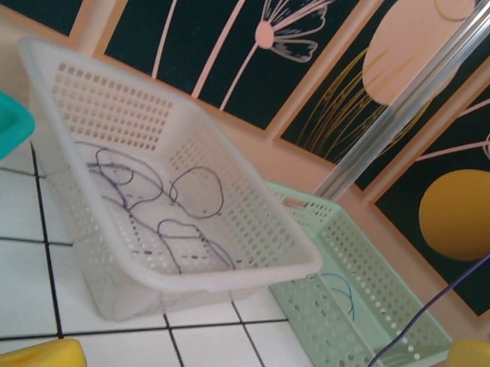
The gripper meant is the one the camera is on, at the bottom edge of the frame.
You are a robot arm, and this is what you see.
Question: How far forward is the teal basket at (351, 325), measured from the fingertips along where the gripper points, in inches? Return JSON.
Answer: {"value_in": 9.8}

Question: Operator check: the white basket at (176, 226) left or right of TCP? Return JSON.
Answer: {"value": "left"}

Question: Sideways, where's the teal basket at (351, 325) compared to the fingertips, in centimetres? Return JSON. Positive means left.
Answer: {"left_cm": -10.0}

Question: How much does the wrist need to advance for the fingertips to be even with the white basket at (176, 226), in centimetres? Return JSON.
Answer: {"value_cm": 35.9}

